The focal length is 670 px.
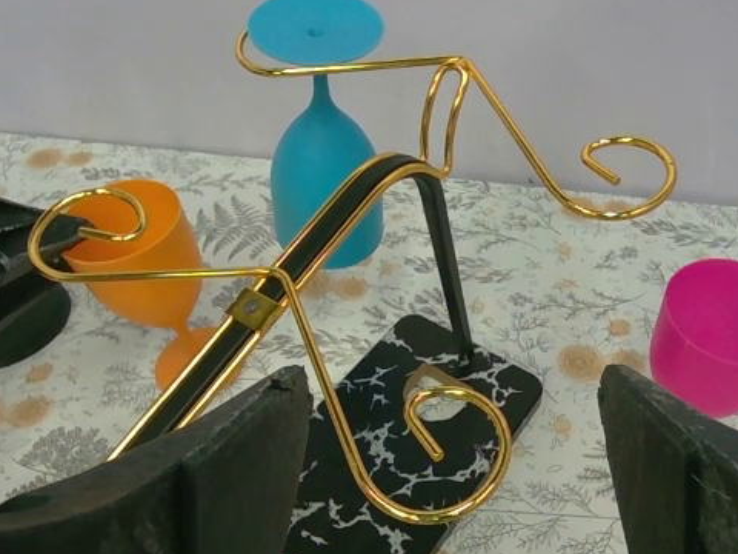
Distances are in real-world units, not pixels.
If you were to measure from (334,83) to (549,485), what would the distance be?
448 mm

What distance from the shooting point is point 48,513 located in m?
0.07

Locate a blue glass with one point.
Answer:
(322,176)

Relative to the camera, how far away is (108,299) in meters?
0.48

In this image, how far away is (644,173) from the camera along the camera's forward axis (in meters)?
0.68

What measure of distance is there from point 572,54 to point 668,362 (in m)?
0.34

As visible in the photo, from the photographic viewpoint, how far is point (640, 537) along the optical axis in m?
0.11

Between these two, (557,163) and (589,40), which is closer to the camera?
(589,40)

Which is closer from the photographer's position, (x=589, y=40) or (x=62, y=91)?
(x=589, y=40)

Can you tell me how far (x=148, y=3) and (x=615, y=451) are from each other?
2.237ft

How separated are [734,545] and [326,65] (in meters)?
0.33

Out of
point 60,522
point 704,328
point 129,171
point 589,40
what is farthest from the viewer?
point 129,171

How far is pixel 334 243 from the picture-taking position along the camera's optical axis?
301mm

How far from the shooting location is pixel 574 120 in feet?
2.15

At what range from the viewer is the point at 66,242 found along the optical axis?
456 mm

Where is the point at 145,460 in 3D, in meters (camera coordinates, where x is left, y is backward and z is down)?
(0.031, -0.096, 0.026)

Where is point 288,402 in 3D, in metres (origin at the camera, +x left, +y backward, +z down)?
(0.015, -0.132, 0.024)

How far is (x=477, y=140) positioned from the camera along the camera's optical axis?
27.66 inches
